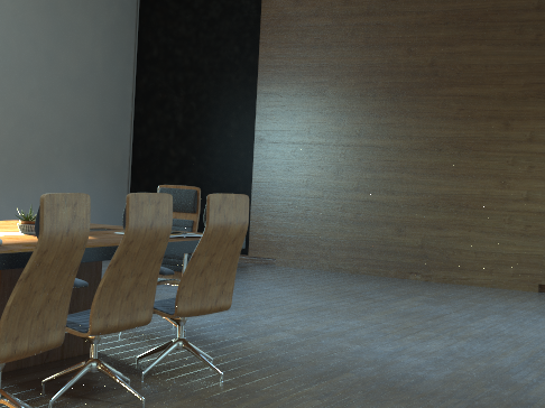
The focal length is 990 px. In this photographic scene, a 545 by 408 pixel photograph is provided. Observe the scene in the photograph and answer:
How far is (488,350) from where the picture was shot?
24.8ft

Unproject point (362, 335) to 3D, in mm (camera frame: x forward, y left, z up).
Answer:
(7937, -722, -1053)

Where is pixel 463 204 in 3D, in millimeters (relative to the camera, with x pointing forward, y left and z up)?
(12328, -2379, -6)

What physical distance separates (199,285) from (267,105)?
7.88 metres

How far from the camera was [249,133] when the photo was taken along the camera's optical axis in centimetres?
1381

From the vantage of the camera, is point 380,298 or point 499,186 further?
point 499,186

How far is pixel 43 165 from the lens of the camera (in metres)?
13.0

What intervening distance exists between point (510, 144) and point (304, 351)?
5.91 metres

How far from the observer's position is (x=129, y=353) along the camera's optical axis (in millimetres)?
6670

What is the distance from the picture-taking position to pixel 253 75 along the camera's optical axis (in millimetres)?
13774

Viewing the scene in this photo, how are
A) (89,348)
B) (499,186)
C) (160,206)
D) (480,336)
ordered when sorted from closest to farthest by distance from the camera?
(160,206), (89,348), (480,336), (499,186)

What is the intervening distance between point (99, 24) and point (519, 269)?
6.61 meters

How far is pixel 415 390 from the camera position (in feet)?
19.6

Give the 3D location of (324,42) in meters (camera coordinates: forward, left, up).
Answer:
(13.17, -0.69, 2.15)

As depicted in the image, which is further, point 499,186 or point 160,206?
point 499,186

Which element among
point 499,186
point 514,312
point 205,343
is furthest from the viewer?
point 499,186

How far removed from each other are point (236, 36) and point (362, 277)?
3.90 m

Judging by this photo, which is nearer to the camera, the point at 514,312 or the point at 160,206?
the point at 160,206

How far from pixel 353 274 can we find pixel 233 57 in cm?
350

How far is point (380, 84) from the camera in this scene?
12.8 metres

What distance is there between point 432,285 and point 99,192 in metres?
4.98

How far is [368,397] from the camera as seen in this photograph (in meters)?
5.71

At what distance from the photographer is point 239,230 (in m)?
6.01
